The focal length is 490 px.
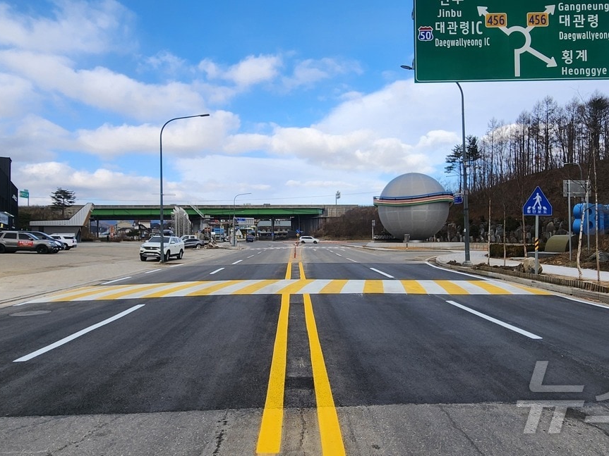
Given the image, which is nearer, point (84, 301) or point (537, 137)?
point (84, 301)

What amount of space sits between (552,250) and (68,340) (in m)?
28.5

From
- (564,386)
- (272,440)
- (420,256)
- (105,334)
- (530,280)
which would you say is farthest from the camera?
(420,256)

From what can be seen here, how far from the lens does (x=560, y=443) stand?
355 cm

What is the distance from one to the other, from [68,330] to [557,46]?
1154 cm

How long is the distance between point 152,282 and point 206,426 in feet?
44.5

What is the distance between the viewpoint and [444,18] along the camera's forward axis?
11.1m

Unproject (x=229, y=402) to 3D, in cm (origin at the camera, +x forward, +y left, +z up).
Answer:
(442, 68, -158)

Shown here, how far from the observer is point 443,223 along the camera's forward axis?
66.9 meters

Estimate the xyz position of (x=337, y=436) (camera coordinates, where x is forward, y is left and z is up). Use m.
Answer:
(3.64, -0.25, -1.56)

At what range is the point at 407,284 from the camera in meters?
14.7

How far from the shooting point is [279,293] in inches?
482

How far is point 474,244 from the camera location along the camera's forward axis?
55414mm

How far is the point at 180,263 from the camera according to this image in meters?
29.6

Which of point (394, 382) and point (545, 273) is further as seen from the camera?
point (545, 273)

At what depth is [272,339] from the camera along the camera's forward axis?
699 centimetres

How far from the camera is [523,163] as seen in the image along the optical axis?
231 feet

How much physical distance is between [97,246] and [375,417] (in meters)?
62.7

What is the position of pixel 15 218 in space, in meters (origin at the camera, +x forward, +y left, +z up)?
(66.29, 39.41, 1.33)

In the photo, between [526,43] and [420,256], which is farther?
[420,256]

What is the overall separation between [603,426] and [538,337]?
3.45 metres

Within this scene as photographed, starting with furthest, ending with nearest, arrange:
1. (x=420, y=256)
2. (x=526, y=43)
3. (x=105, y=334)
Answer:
1. (x=420, y=256)
2. (x=526, y=43)
3. (x=105, y=334)

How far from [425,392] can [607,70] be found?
32.5ft
